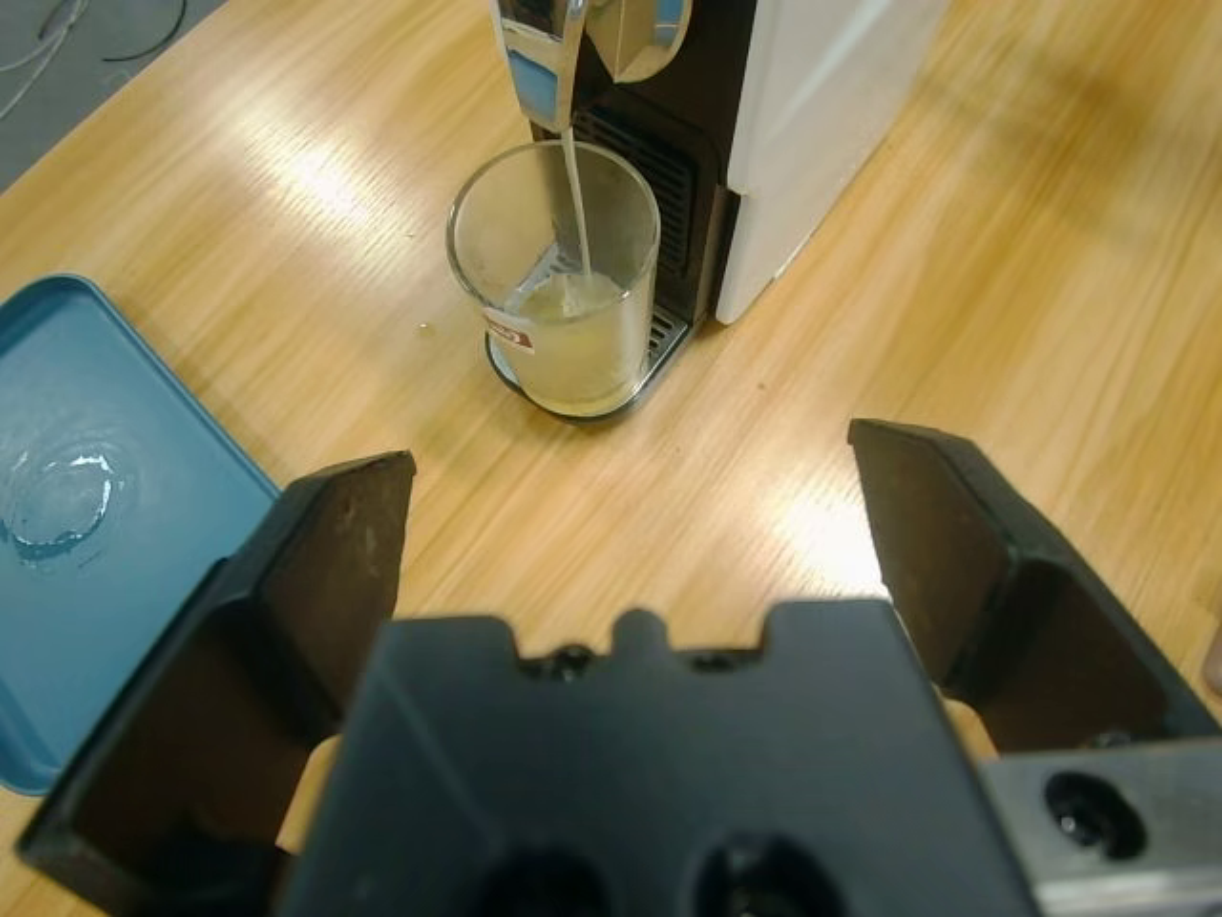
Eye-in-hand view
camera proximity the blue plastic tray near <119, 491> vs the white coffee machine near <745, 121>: the white coffee machine
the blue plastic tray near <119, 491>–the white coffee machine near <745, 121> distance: 33 cm
